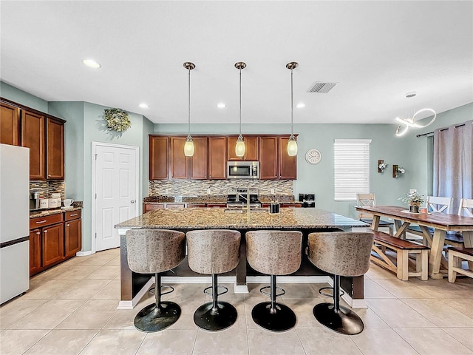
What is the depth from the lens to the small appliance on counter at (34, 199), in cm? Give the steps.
Edges: (34, 191), (33, 210)
Physical size parallel to the image plane ≈ 30.0 cm
Size in the image = √((34 − 33)² + (210 − 191)²) = 19 px
Focal length ≈ 220 px
Distance = focal length × physical size / size in the image = 220 × 30.0 / 19 = 347.4 cm
